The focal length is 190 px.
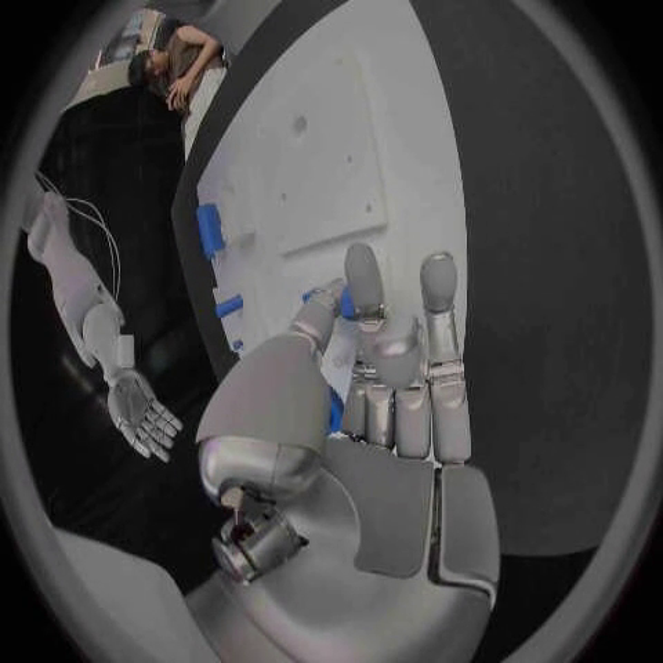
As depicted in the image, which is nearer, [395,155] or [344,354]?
[395,155]

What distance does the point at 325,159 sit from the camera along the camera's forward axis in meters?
0.113

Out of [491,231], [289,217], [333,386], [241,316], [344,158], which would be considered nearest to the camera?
[491,231]

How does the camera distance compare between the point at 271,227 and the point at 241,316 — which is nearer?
the point at 271,227

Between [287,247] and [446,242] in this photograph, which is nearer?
[446,242]

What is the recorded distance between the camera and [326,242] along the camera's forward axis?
0.146m

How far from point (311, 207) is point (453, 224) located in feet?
0.336

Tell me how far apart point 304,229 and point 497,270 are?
0.142 meters

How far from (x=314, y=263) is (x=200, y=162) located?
1.024ft

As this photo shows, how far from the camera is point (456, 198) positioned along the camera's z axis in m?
0.084

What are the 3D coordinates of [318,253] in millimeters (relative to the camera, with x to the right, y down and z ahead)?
(-14, -53, 155)

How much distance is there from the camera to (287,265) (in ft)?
0.601

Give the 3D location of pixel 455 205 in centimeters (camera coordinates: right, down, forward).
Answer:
(7.0, -5.8, 8.6)

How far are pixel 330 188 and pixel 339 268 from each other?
0.165 ft

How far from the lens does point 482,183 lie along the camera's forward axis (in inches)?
2.89

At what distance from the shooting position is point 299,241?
0.506 ft

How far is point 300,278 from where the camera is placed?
7.01 inches

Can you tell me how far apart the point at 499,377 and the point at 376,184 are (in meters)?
0.135

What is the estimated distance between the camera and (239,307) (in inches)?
9.68

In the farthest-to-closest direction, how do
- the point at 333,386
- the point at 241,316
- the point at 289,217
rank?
the point at 241,316
the point at 333,386
the point at 289,217

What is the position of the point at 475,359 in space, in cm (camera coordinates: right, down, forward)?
(10.0, 1.6, 11.0)

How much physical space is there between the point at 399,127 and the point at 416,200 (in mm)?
40

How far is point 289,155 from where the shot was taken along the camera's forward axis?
128 millimetres
